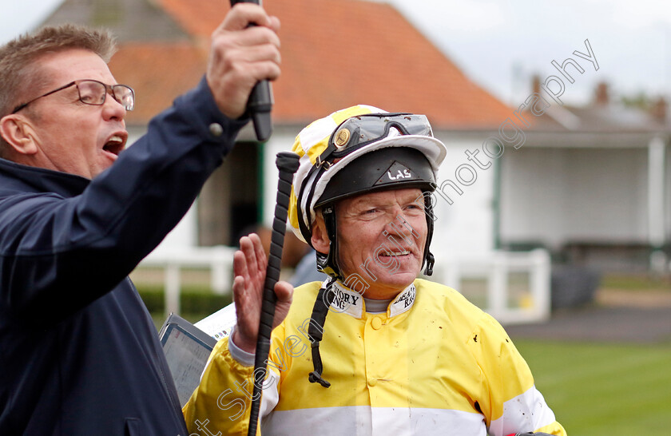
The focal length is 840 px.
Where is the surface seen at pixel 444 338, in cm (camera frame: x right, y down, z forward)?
(32, 35, 243)

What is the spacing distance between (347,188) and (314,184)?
111 millimetres

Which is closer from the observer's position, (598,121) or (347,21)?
(347,21)

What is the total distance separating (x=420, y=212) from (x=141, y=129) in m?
16.5

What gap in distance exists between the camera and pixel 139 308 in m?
2.02

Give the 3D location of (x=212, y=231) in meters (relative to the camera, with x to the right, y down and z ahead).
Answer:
(-3.20, 0.36, 21.81)

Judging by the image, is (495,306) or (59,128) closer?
(59,128)

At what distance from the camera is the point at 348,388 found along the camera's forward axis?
2.39 metres

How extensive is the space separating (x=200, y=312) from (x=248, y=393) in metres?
12.5

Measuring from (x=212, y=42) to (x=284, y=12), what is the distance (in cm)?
2487

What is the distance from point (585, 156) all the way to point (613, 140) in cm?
341

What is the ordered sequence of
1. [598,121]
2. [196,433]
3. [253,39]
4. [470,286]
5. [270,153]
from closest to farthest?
[253,39]
[196,433]
[470,286]
[270,153]
[598,121]

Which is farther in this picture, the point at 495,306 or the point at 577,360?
the point at 495,306

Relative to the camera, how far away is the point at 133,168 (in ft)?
4.82

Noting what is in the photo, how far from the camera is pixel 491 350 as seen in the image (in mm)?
2365

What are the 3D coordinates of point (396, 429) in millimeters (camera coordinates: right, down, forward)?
(170, 588, 2328)

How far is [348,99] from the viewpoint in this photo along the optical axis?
74.8ft

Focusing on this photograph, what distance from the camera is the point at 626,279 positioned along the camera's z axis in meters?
22.6

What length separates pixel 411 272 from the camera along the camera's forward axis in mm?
2459

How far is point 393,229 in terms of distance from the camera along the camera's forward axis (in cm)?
247

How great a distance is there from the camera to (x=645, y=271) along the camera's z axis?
22625mm

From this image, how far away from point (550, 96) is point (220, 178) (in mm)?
19875

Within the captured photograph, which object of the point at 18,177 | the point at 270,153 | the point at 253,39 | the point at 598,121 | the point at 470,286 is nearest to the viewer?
the point at 253,39
